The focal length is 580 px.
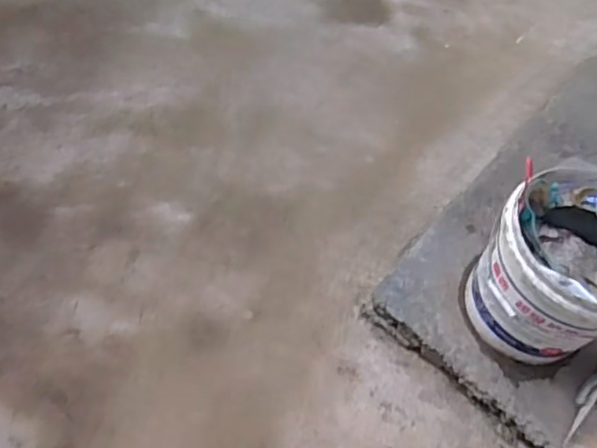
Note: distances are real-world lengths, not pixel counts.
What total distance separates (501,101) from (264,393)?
1092 millimetres

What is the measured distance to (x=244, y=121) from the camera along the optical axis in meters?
1.55

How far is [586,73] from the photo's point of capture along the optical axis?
1.74m

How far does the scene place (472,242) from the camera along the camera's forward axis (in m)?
1.34

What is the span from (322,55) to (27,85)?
2.728 feet

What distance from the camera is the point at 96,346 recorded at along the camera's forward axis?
4.051 ft

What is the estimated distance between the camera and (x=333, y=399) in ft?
4.02

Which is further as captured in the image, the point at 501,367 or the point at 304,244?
the point at 304,244

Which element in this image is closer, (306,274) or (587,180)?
(587,180)

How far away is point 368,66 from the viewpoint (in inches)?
65.71

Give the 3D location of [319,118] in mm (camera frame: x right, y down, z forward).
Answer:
(59, -291, 1575)

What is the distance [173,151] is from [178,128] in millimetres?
78

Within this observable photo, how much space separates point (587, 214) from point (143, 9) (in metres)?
1.39

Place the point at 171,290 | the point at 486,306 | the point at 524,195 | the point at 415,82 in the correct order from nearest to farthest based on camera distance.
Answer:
the point at 524,195 < the point at 486,306 < the point at 171,290 < the point at 415,82

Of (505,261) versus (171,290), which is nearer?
(505,261)

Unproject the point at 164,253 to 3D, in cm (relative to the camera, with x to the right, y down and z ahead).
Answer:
(-30.9, 6.4, 136.1)

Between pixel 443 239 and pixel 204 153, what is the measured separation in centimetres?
63.3

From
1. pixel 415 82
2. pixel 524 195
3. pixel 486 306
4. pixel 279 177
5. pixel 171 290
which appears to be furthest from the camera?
pixel 415 82

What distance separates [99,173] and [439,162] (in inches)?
34.81

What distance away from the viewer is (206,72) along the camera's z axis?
1.66 m

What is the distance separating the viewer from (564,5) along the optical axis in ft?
6.43

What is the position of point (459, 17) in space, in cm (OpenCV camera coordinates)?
(54.7, -70.1, 190.9)

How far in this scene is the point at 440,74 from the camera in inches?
66.46
